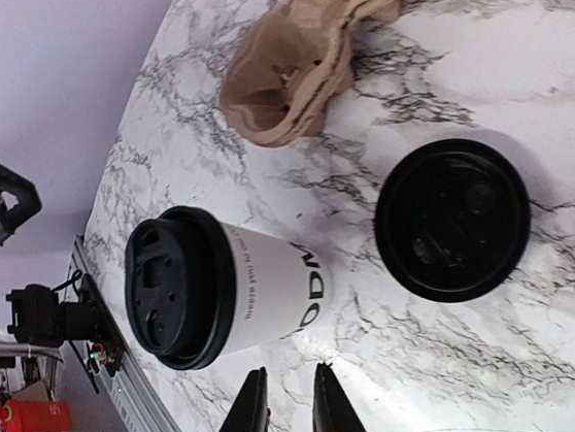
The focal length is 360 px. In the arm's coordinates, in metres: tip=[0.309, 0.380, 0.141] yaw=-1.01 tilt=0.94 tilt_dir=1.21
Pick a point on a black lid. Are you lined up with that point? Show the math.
Black lid: pixel (453, 209)
Going straight down, the gripper lands at: (428, 330)
Gap right in the image ≈ 0.022 m
Gap up in the image ≈ 0.070 m
Image right, in the arm's axes = (cos(yaw), sin(yaw)) = (cos(-1.01), sin(-1.01)) = (0.532, -0.847)
Image up, in the arm's axes = (-sin(yaw), cos(yaw)) = (0.847, 0.532)
Move = gap right × image right + gap up × image up = 0.022 × (0.532, -0.847) + 0.070 × (0.847, 0.532) = (0.071, 0.019) m
Goal = tip + move = (0.309, 0.380) + (0.071, 0.019) = (0.380, 0.399) m
Distance to move = √(0.071² + 0.019²) = 0.073 m
Lined up (within 0.02 m)? 0.073 ≥ 0.02, so no
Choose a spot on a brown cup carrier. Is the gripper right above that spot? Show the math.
Brown cup carrier: pixel (291, 62)
Going straight down, the gripper lands at: (428, 330)
Gap right in the image ≈ -0.086 m
Gap up in the image ≈ 0.210 m
Image right, in the arm's axes = (cos(yaw), sin(yaw)) = (cos(-1.01), sin(-1.01)) = (0.532, -0.847)
Image up, in the arm's axes = (-sin(yaw), cos(yaw)) = (0.847, 0.532)
Move = gap right × image right + gap up × image up = -0.086 × (0.532, -0.847) + 0.210 × (0.847, 0.532) = (0.132, 0.185) m
Goal = tip + move = (0.309, 0.380) + (0.132, 0.185) = (0.441, 0.565) m
Distance to move = √(0.132² + 0.185²) = 0.227 m
Lined up (within 0.02 m)? 0.227 ≥ 0.02, so no
